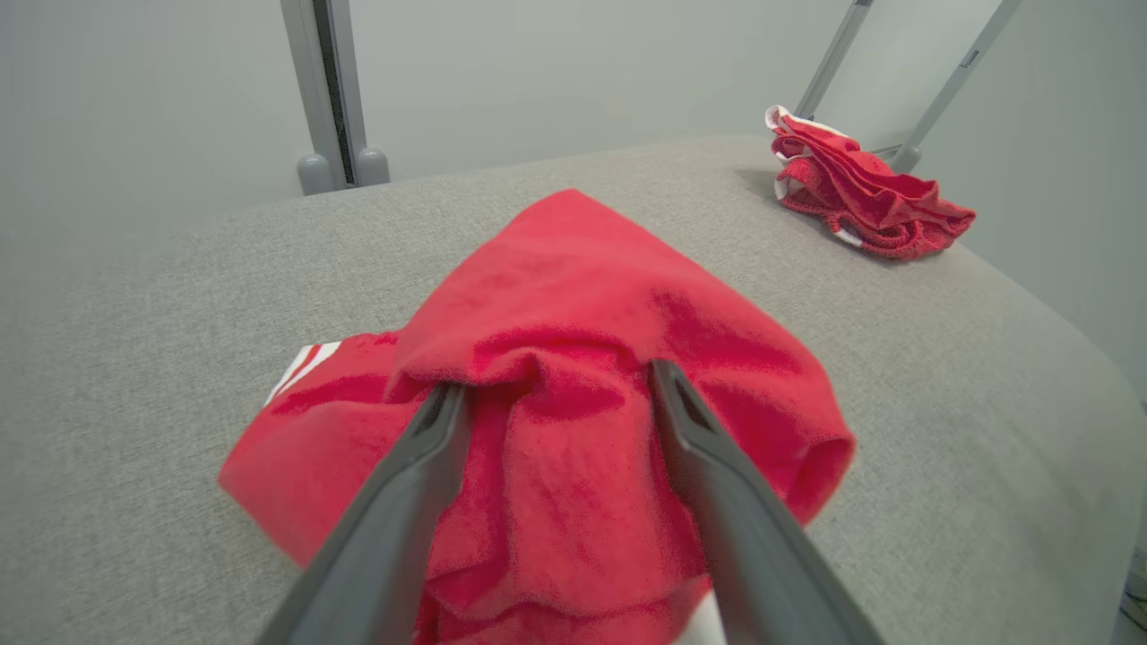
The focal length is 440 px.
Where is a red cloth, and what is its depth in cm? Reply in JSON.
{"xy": [882, 209], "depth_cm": 33.3}
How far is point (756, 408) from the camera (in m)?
0.101
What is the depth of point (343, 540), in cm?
6.1
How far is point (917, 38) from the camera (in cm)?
100.2
